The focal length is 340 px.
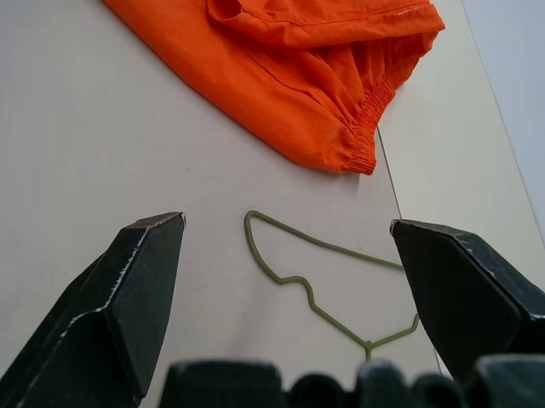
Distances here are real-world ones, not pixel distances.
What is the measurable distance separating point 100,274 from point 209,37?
0.761 feet

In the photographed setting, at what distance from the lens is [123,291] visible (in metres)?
0.061

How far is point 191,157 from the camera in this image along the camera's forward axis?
230 mm

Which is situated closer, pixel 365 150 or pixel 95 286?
pixel 95 286

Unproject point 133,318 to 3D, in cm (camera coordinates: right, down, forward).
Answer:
(-2.6, 2.2, 6.3)

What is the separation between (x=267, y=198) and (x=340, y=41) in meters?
0.155

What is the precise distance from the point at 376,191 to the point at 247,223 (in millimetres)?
147

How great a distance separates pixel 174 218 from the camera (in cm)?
9.5

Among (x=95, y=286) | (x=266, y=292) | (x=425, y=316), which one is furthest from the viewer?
(x=266, y=292)

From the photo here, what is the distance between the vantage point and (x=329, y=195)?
283mm

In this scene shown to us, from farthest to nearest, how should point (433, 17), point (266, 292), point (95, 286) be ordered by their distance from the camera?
1. point (433, 17)
2. point (266, 292)
3. point (95, 286)

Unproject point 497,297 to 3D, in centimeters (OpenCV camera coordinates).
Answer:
(4.2, 1.7, 6.0)

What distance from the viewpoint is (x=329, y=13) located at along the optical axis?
0.281 m

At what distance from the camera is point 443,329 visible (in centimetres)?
7.7

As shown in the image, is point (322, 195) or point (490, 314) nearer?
point (490, 314)

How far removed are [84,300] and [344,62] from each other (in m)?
0.300

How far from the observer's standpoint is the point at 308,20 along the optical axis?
27.4 centimetres

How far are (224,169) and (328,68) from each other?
0.131 meters

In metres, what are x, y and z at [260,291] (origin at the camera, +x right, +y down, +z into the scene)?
(-0.006, 0.058, 0.221)

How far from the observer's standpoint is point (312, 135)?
0.264 metres

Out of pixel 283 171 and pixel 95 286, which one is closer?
pixel 95 286

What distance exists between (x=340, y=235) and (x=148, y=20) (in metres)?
0.213

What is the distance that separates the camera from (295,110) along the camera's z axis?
0.264m
